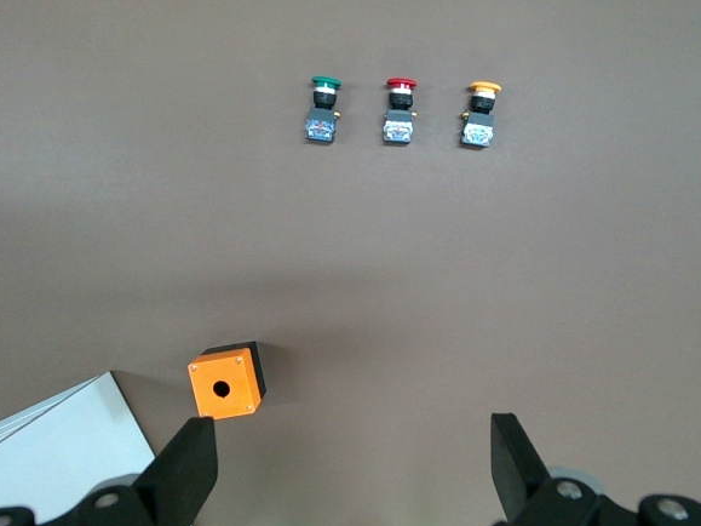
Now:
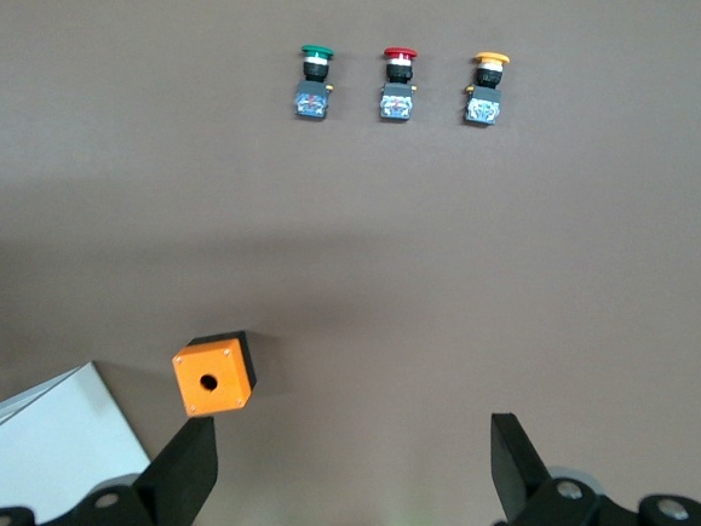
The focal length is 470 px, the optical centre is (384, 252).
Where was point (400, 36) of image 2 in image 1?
[401, 68]
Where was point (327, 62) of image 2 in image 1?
[335, 91]
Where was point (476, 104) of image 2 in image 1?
[471, 129]
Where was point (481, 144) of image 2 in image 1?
[477, 165]
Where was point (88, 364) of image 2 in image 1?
[107, 373]
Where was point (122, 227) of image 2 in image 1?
[143, 243]
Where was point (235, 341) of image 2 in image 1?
[246, 350]
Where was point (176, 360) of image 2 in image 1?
[191, 367]
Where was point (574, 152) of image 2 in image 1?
[563, 171]
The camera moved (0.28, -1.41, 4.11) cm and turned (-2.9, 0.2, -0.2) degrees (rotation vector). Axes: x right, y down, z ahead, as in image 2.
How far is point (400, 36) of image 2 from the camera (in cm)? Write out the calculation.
Same point in image 1: (401, 68)
Lens distortion: small
With the camera's turn undone = (401, 68) rotated by (2.9, -0.2, 0.2) degrees = (400, 40)
Parallax in y = 40 - 36 = 4 px, too small to triangulate
Depth by eye: about 55.4 cm
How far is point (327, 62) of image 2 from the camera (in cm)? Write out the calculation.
Same point in image 1: (335, 91)
Lens distortion: small
With the camera's turn undone = (335, 91) rotated by (2.9, -0.2, 0.2) degrees = (333, 64)
Parallax in x = 333 - 327 = 6 px, too small to triangulate
Depth by eye: about 53.9 cm
